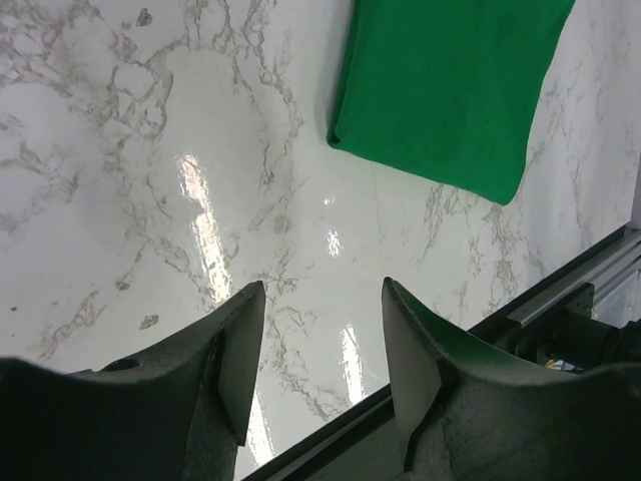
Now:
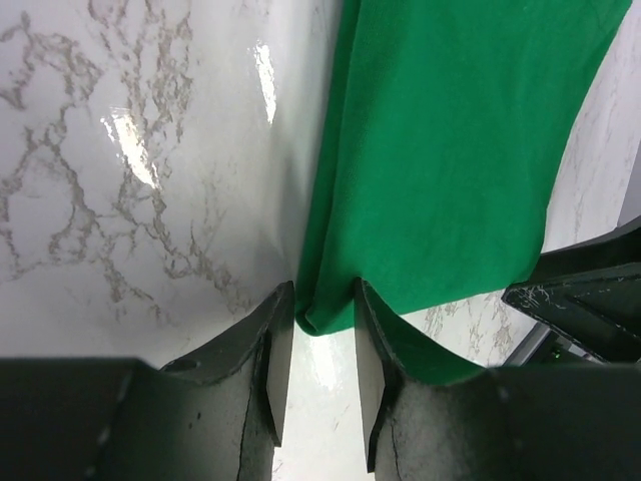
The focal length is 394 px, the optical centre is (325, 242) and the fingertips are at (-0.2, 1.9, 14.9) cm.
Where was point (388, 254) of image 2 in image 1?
[389, 104]
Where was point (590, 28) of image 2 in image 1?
[545, 0]
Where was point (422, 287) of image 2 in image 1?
[414, 142]
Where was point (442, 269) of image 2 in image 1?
[430, 138]
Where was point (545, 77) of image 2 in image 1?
[511, 29]
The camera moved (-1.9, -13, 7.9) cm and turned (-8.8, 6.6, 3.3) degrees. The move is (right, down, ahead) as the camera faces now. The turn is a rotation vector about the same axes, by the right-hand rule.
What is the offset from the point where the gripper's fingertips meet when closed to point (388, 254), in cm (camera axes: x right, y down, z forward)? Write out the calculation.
Same point in image 1: (389, 104)
Lens distortion: small
Corrected for the turn = (389, 104) rotated by (8.8, -6.6, -3.3) degrees = (336, 31)
Shift in y = 31 - 254 = -223 px
Pixels from centre = 31 - 242 = -211 px
Depth = (focal length × move down - pixels from centre × move ahead) / shift = (394 × (-13) - (-211) × 7.9) / (-223) = (-5122 - (-1666.9)) / (-223) = -3455.1 / (-223) = 15.5 cm
Right of the camera = (x - centre x) × depth / focal length = (388 - 325) × 15.5 / 394 = 2.5 cm
Down from the camera = (y - centre y) × depth / focal length = (254 - 242) × 15.5 / 394 = 0.5 cm
Offset = (right, down, depth) - fingertips = (2.5, 0.5, 15.5) - (-0.2, 1.9, 14.9) = (2.7, -1.4, 0.6) cm
Would closing now pinch that exact spot? maybe
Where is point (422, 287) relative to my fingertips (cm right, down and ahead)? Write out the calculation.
Same point in image 1: (414, 142)
Lens distortion: small
Corrected for the turn = (414, 142) rotated by (8.8, -6.6, -3.3) degrees = (363, 73)
Shift in y = 73 - 287 = -214 px
Pixels from centre = 73 - 242 = -169 px
Depth = (focal length × move down - pixels from centre × move ahead) / shift = (394 × (-13) - (-169) × 7.9) / (-214) = (-5122 - (-1335.1)) / (-214) = -3786.9 / (-214) = 17.7 cm
Right of the camera = (x - centre x) × depth / focal length = (422 - 325) × 17.7 / 394 = 4.4 cm
Down from the camera = (y - centre y) × depth / focal length = (287 - 242) × 17.7 / 394 = 2.0 cm
Offset = (right, down, depth) - fingertips = (4.4, 2.0, 17.7) - (-0.2, 1.9, 14.9) = (4.6, 0.1, 2.8) cm
Would closing now pinch that exact spot? no
